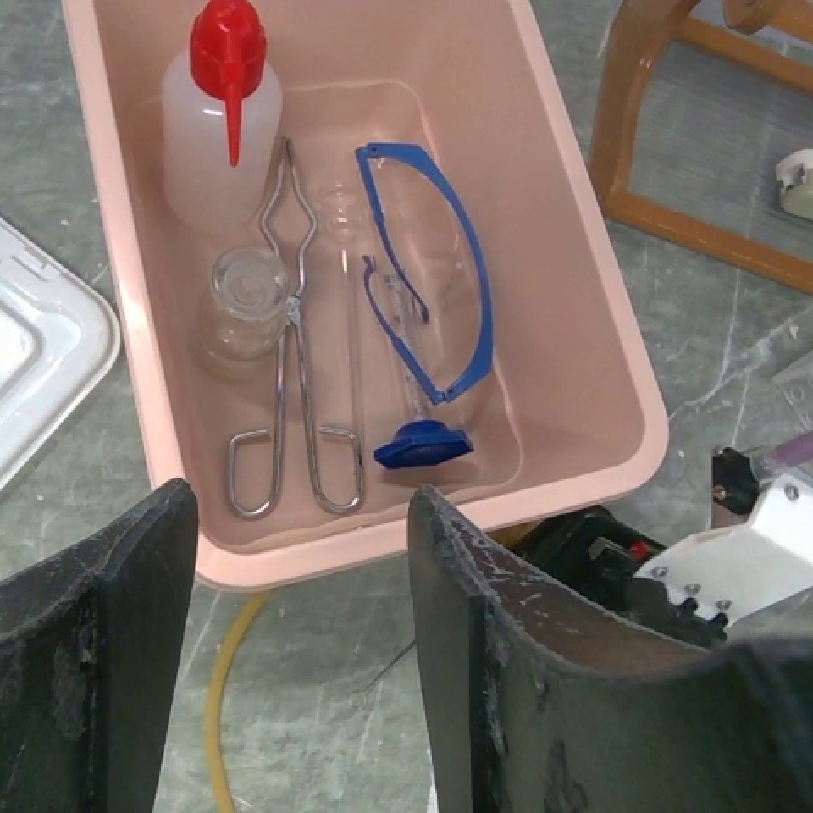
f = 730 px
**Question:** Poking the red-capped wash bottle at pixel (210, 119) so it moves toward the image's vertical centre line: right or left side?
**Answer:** Left

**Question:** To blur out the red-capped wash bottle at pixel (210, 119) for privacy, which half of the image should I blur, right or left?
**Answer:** Left

